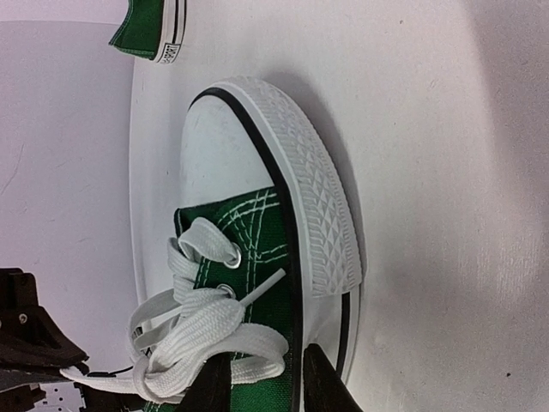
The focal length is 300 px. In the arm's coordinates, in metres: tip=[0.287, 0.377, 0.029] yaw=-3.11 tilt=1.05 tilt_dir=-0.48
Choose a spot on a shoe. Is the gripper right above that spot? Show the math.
Shoe: at (151, 32)
Spot straight below the gripper: (274, 354)
Error right in the image ≈ -0.210 m
Error up in the image ≈ 0.231 m
Image right, in the arm's axes = (cos(yaw), sin(yaw)) = (cos(-3.11), sin(-3.11)) = (-1.000, -0.032)
Image up, in the arm's axes = (-sin(yaw), cos(yaw)) = (0.032, -1.000)
Move = error right × image right + error up × image up = -0.210 × (-1.000, -0.032) + 0.231 × (0.032, -1.000) = (0.217, -0.224) m
Target = tip + move = (0.287, 0.377) + (0.217, -0.224) = (0.504, 0.153) m
Distance to move = √(0.217² + (-0.224)²) = 0.312 m
Lined up (within 0.02 m)? 0.312 ≥ 0.02, so no
